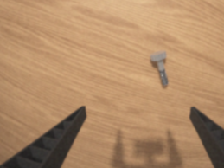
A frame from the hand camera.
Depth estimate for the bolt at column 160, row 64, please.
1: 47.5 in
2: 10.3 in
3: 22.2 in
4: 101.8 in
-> 2
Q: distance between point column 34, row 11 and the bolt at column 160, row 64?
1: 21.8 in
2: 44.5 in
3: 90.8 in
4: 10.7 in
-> 4
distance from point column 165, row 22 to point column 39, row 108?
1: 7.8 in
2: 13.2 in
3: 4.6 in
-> 2
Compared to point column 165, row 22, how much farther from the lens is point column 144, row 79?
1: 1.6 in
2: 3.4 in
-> 1
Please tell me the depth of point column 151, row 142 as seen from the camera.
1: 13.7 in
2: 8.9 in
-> 1
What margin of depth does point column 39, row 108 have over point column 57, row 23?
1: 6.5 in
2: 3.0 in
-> 2
